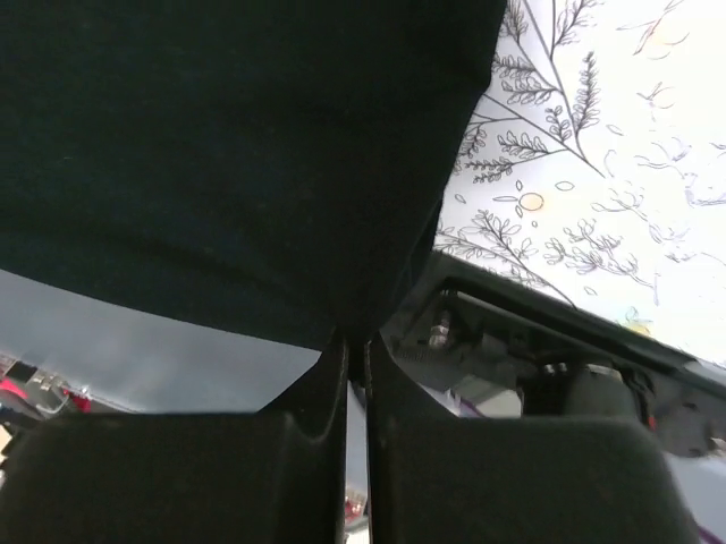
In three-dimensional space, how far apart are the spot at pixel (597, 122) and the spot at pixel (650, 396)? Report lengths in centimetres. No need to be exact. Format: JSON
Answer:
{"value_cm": 16}
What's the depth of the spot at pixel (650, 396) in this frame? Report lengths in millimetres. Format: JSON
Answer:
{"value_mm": 231}
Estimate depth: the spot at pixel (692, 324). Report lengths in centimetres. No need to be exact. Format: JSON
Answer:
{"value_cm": 20}
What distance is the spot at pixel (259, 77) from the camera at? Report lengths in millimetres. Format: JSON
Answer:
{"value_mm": 152}
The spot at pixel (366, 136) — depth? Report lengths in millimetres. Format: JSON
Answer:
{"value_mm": 159}
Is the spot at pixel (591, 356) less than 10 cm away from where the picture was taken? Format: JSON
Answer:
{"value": false}
